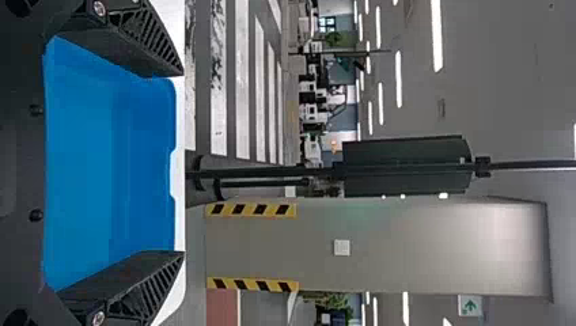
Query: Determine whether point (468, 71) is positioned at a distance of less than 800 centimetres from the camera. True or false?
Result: True.
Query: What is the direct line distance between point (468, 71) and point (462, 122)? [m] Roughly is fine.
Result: The distance is about 0.62 metres.
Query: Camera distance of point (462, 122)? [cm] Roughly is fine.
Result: Point (462, 122) sits about 365 centimetres away.
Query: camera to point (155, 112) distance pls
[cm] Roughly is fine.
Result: Point (155, 112) sits about 50 centimetres away.
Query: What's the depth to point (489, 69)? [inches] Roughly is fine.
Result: Somewhere near 119 inches.
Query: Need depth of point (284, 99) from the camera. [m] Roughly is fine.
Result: It's about 7.17 metres away.
